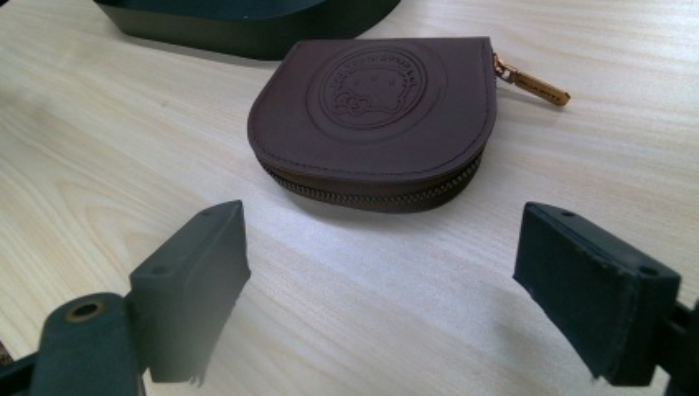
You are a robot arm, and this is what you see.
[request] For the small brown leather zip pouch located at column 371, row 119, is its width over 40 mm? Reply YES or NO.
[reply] YES
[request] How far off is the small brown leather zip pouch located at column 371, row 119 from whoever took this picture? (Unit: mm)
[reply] 149 mm
